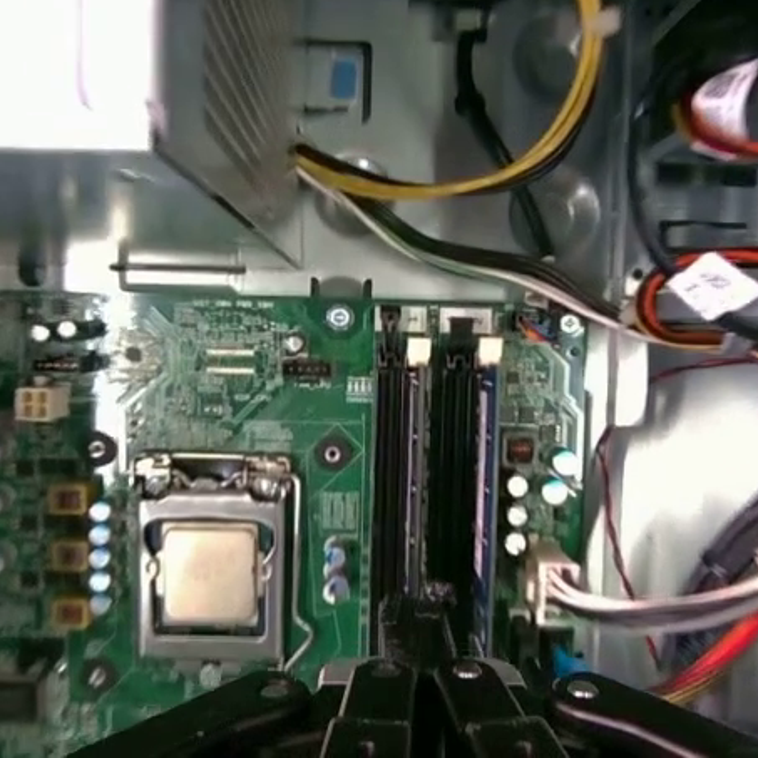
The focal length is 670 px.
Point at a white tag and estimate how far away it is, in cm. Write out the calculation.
Position in the image: (715, 288)
Endpoints: (692, 262), (739, 309)
Apparent size = √((739 - 692)² + (309 - 262)²) = 66 px
Physical size ≈ 1.4 cm
Depth = focal length · physical size / apparent size = 670 · 1.4 / 66 = 14.2 cm
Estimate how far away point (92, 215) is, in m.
0.11
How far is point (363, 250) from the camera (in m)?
0.22
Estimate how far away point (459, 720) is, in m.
0.09
